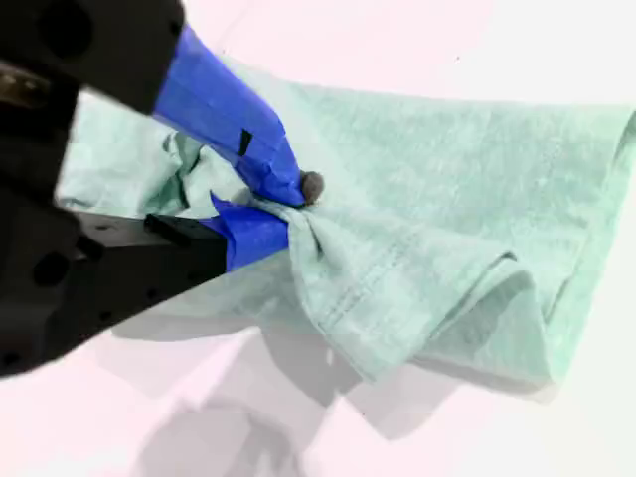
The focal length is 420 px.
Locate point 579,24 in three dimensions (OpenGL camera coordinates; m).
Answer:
(0.097, 0.092, -0.179)

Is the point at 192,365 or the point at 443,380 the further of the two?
the point at 192,365

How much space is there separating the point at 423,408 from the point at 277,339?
5.7 cm

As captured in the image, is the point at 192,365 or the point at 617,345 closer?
the point at 617,345

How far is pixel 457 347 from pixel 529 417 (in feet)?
0.086

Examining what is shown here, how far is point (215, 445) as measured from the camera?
0.495 feet

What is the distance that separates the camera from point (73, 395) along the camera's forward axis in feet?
0.616

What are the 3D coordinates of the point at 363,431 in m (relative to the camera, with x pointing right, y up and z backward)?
(0.007, -0.068, -0.133)

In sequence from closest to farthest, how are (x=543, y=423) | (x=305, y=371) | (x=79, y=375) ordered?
(x=543, y=423), (x=305, y=371), (x=79, y=375)

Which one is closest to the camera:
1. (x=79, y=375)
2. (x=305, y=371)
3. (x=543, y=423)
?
(x=543, y=423)

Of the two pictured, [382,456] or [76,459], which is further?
[76,459]

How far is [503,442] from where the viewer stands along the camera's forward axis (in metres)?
0.119

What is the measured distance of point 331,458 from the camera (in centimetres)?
13.4

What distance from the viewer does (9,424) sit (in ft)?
0.635

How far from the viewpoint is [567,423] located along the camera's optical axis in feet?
0.382

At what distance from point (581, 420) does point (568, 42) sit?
155 millimetres

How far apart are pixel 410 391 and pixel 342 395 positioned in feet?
0.075

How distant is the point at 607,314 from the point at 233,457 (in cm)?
12.8

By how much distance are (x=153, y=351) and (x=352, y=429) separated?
0.305ft

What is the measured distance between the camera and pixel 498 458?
4.63 inches

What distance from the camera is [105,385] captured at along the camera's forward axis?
182 millimetres

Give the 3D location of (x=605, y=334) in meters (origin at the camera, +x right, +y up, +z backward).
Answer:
(0.074, -0.032, -0.123)

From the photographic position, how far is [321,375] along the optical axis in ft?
0.477
